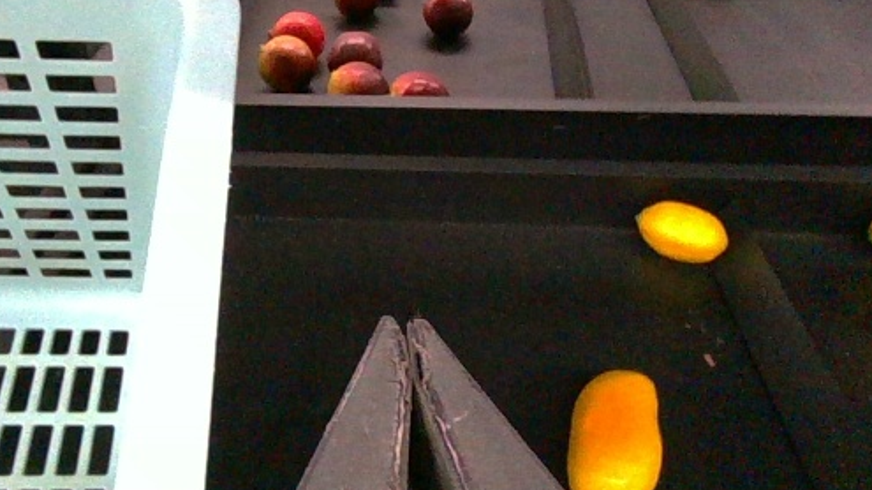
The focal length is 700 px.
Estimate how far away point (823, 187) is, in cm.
70.3
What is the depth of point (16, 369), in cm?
34.1
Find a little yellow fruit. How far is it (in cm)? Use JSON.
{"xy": [617, 438], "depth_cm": 51.2}
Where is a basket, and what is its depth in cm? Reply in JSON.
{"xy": [6, 103], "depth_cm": 25.9}
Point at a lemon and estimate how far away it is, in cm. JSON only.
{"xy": [684, 231], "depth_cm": 69.2}
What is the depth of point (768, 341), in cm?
60.7
